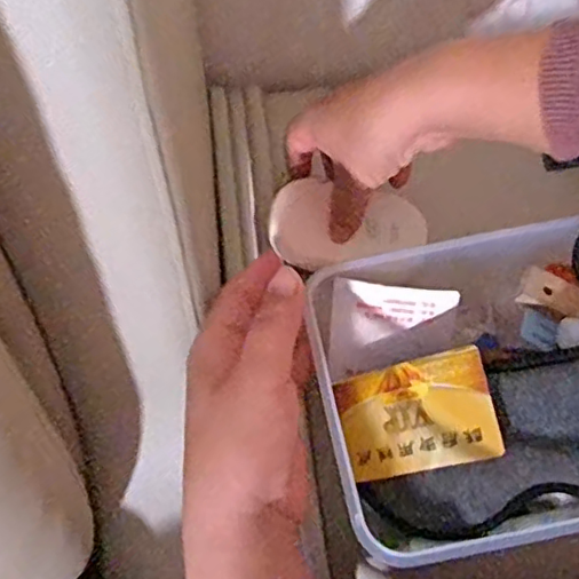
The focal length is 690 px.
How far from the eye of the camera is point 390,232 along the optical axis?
1.519ft

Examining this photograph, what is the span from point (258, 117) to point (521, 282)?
0.897ft

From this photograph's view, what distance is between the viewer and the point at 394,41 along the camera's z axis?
0.552 meters

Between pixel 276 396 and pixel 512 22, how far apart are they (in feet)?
1.347

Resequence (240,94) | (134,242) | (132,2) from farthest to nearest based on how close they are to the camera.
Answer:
(240,94) > (134,242) > (132,2)

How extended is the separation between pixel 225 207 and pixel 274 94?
0.392ft

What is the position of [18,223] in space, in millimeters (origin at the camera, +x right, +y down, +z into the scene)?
(-126, -31, 331)

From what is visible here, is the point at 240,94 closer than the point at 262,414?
No

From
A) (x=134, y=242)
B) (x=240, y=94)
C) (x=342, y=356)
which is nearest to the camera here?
(x=134, y=242)

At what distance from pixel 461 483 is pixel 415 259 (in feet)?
0.387

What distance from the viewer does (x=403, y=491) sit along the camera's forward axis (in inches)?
13.82

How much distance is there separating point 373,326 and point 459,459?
84 millimetres

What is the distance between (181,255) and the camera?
13.42 inches

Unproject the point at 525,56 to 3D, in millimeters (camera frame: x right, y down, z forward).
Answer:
(116, -114, 331)

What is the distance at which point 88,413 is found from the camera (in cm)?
42.1

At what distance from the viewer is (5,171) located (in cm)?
31.3

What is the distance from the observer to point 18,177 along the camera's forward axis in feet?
1.051

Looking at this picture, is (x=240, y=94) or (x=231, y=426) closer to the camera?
(x=231, y=426)

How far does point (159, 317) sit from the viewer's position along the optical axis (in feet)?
1.190

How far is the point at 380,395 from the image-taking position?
35.5 cm

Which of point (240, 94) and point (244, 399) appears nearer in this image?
point (244, 399)

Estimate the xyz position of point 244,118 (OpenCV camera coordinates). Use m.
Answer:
(-0.035, -0.136, 0.550)

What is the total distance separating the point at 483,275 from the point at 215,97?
28.1 centimetres
